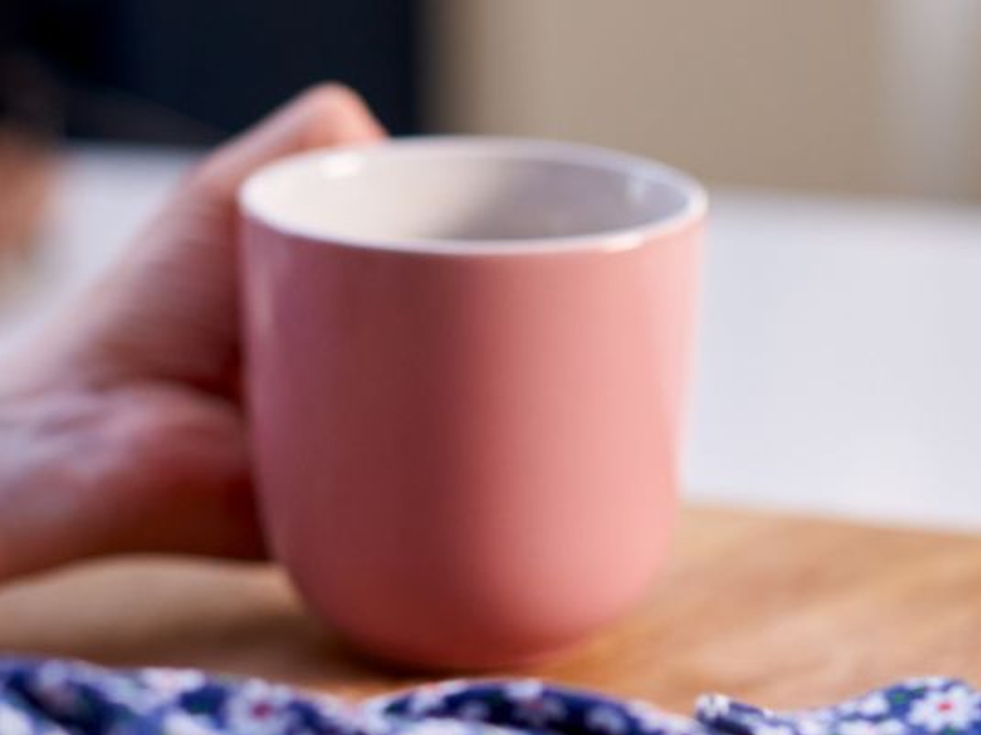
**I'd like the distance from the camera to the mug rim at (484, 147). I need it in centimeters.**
83 cm

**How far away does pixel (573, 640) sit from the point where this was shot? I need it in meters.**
0.80 m

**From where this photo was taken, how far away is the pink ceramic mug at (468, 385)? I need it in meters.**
0.75 m

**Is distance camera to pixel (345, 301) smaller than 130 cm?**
yes

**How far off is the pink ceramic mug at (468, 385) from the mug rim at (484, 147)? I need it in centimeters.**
9 cm

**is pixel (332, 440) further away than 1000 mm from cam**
no

